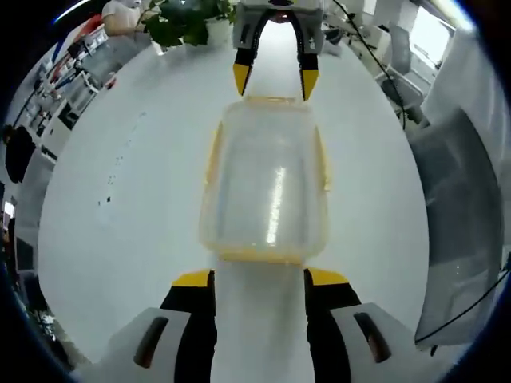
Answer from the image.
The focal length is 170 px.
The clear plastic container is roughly 0.17 meters across.
